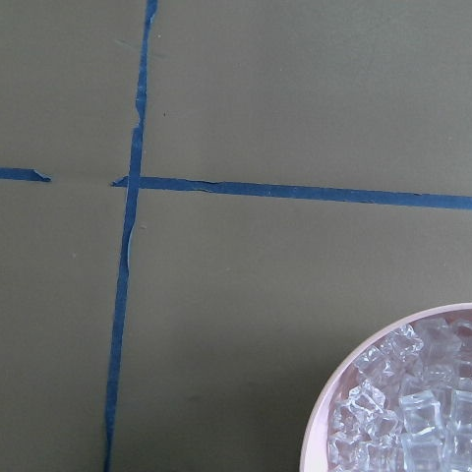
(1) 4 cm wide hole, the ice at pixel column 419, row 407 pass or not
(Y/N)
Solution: Y.
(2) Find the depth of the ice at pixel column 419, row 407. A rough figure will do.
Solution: 29 cm.
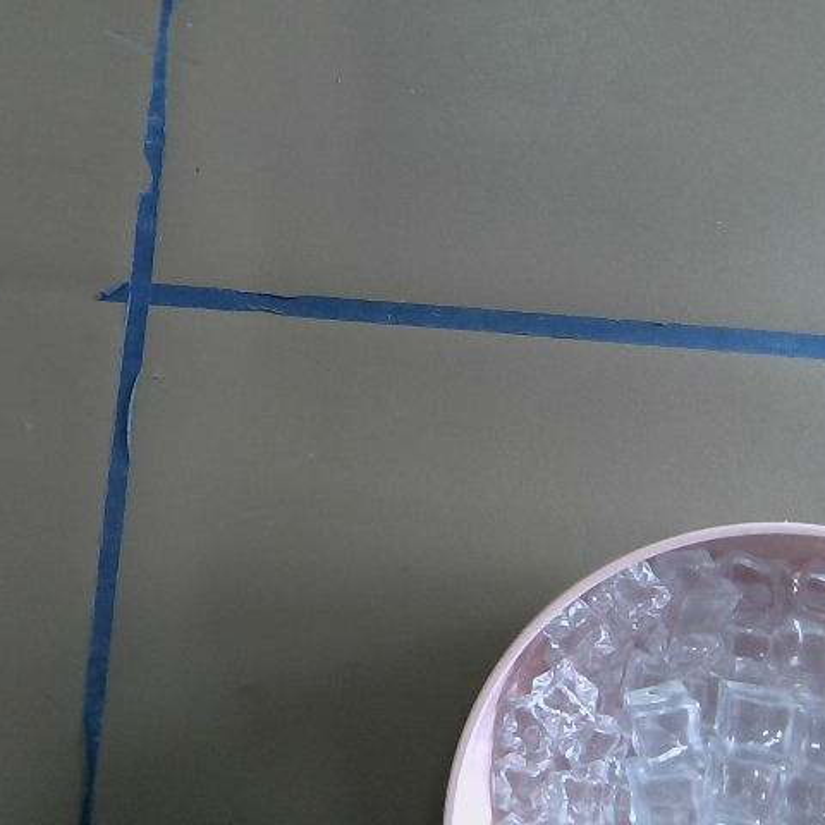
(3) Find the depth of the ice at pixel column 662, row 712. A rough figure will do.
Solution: 28 cm.
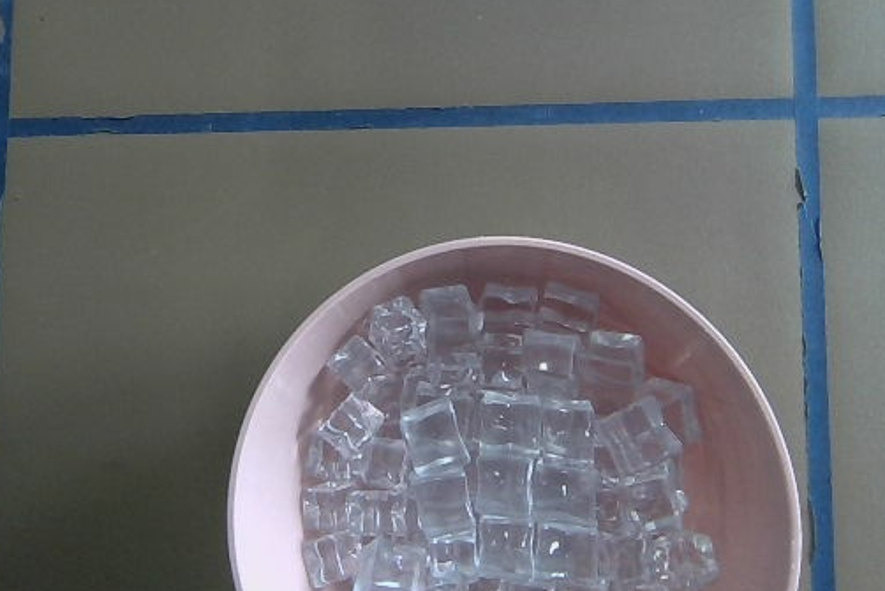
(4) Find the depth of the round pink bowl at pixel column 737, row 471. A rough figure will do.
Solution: 31 cm.
